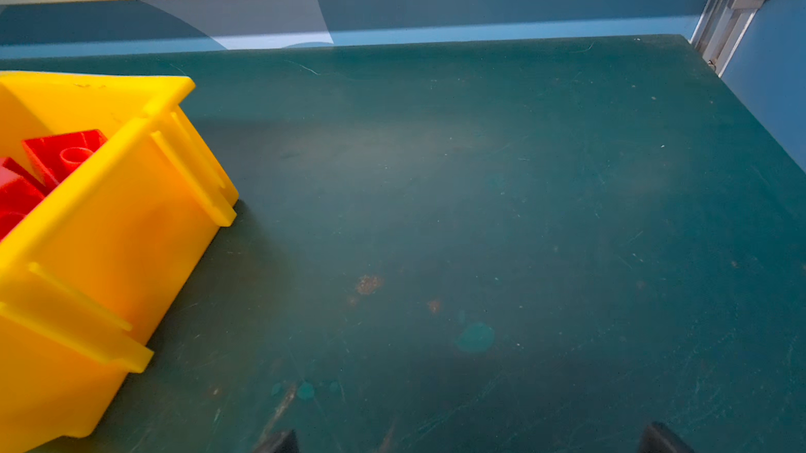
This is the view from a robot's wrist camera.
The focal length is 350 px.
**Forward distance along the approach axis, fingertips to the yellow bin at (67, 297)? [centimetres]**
4.7 cm ahead.

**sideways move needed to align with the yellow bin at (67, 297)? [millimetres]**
Roughly 141 mm to the left.

